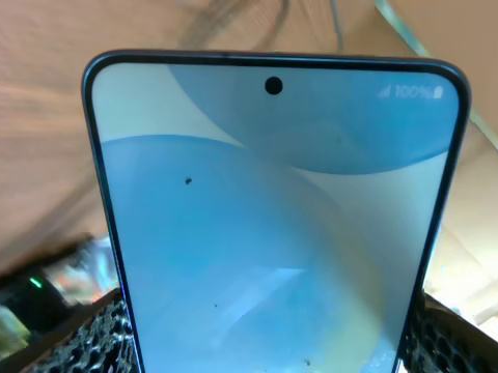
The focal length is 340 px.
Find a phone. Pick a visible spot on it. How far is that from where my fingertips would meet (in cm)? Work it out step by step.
Where the fingertips would meet: pixel (272, 306), depth: about 9.5 cm
Phone: pixel (275, 228), depth: about 7.7 cm
Forward = object depth - fingertip depth = 7.7 - 9.5 = -1.8 cm
Right of the fingertips: about 0.1 cm
Down from the fingertips: about -2.4 cm
Total distance = sqrt(forward^2 + right^2 + down^2) = sqrt((-1.8)^2 + 0.1^2 + (-2.4)^2) = 3.0 cm
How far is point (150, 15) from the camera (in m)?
0.269
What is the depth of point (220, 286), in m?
0.083
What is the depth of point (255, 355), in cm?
9.2
